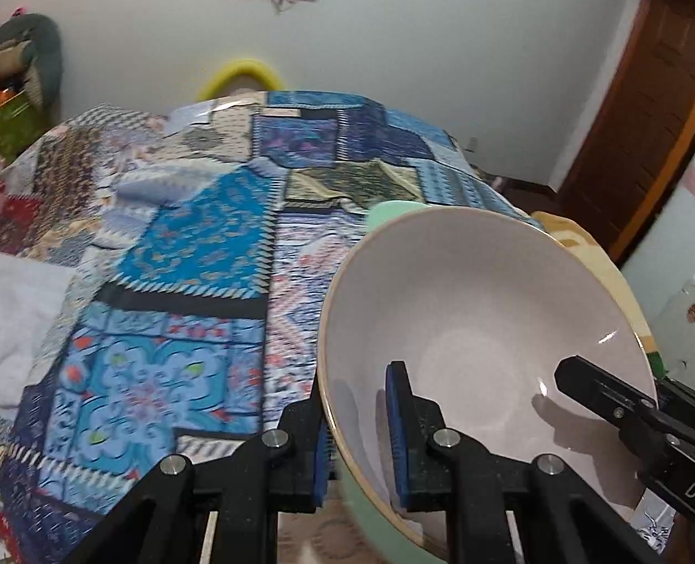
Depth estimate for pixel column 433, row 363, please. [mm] 149
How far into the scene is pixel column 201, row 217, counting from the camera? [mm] 407
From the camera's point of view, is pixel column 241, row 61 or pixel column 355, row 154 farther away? pixel column 241, row 61
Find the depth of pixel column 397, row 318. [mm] 143
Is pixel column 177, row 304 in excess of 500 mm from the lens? No
